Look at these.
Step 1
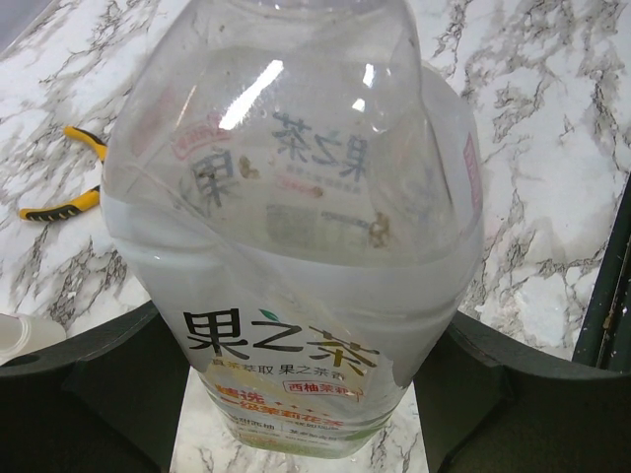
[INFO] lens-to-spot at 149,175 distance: 2.9 inches
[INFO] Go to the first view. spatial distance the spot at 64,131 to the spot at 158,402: 16.7 inches
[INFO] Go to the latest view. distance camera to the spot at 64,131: 16.5 inches
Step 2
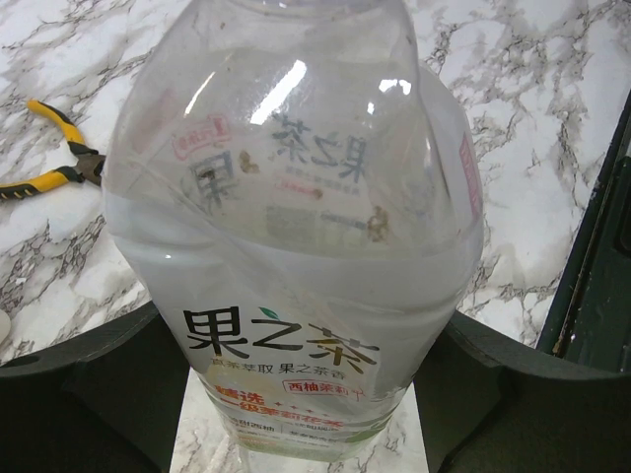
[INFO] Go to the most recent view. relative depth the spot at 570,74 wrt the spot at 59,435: 14.4 inches
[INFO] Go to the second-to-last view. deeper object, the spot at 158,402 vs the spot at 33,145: The spot at 33,145
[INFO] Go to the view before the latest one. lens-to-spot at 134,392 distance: 3.6 inches
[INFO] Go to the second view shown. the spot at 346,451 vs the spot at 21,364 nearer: The spot at 21,364
